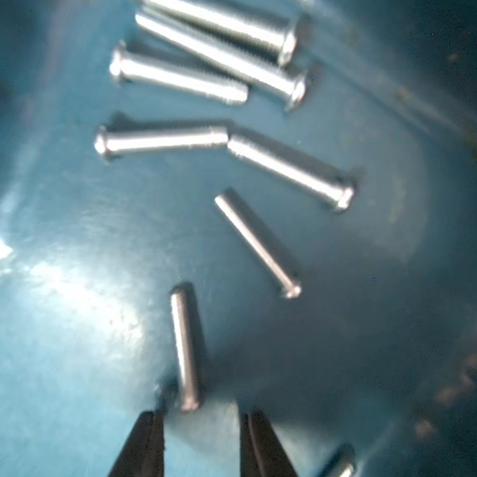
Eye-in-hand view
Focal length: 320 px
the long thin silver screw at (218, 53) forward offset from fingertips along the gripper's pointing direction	26 mm
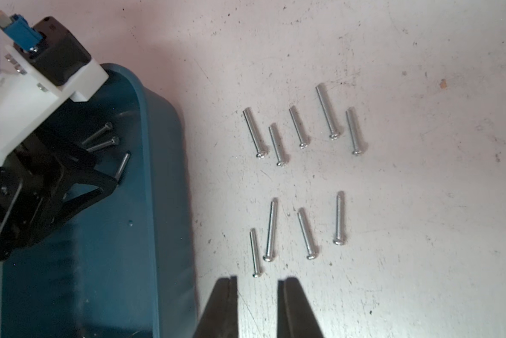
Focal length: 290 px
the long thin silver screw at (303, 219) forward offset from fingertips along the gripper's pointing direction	109 mm
